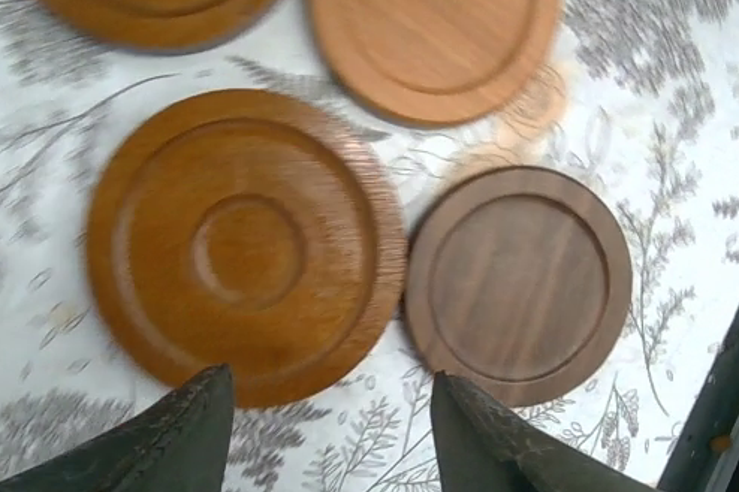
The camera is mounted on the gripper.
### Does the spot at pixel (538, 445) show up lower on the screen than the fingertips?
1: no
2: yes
2

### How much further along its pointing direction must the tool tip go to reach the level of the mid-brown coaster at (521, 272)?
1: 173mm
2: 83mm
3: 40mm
2

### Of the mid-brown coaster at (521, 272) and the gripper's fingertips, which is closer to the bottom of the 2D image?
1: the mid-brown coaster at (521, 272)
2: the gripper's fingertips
2

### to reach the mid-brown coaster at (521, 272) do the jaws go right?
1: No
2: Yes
2

